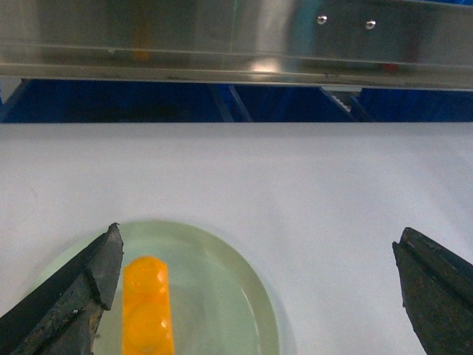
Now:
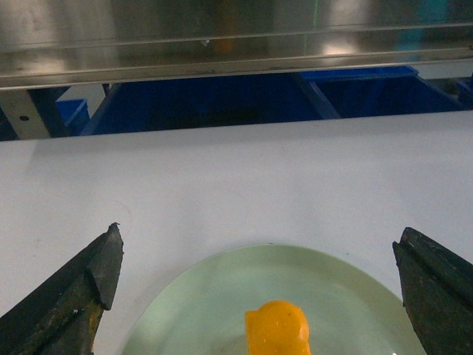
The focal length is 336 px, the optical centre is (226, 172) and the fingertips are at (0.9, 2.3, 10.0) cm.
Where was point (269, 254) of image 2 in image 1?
[151, 228]
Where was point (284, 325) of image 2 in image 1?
[147, 271]
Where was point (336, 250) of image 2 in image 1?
[210, 227]
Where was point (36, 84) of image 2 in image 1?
out of view
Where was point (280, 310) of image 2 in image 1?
[145, 261]
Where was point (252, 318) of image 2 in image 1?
[125, 269]
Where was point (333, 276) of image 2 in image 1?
[201, 244]
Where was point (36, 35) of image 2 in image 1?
out of view
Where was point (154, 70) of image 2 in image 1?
[68, 70]
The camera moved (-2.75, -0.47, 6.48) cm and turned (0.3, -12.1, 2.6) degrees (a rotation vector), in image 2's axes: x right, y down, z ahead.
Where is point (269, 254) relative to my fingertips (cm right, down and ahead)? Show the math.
In image 1: (151, 228)
Lens distortion: small
Corrected for the turn = (151, 228) rotated by (-0.3, 12.1, -2.6) degrees = (226, 230)
Disparity in x = 226 - 269 = -43 px
Pixels from centre = 226 - 226 = 0 px
Depth = (focal length * move right - pixels from centre * move ahead) / disparity = (336 * (-2.75) - 0 * 6.48) / (-43) = (-924 - 0) / (-43) = -924 / (-43) = 21.5 cm
Right of the camera = (x - centre x) * depth / focal length = (269 - 226) * 21.5 / 336 = 2.8 cm
Down from the camera = (y - centre y) * depth / focal length = (254 - 172) * 21.5 / 336 = 5.2 cm
From the fingertips = (right, down, depth) - fingertips = (2.8, 5.2, 21.5) - (0.9, 2.3, 10.0) = (1.9, 2.9, 11.5) cm
Would the fingertips close on that exact spot? no
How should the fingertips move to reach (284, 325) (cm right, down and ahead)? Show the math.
In image 1: (147, 271)
Lens distortion: small
Corrected for the turn = (147, 271) rotated by (-0.3, 12.1, -2.6) degrees = (224, 272)
Disparity in x = 224 - 284 = -60 px
Pixels from centre = 224 - 226 = -2 px
Depth = (focal length * move right - pixels from centre * move ahead) / disparity = (336 * (-2.75) - (-2) * 6.48) / (-60) = (-924 - (-12.96)) / (-60) = -911.04 / (-60) = 15.2 cm
Right of the camera = (x - centre x) * depth / focal length = (284 - 226) * 15.2 / 336 = 2.6 cm
Down from the camera = (y - centre y) * depth / focal length = (325 - 172) * 15.2 / 336 = 6.9 cm
From the fingertips = (right, down, depth) - fingertips = (2.6, 6.9, 15.2) - (0.9, 2.3, 10.0) = (1.7, 4.6, 5.2) cm
Would the fingertips close on that exact spot? no
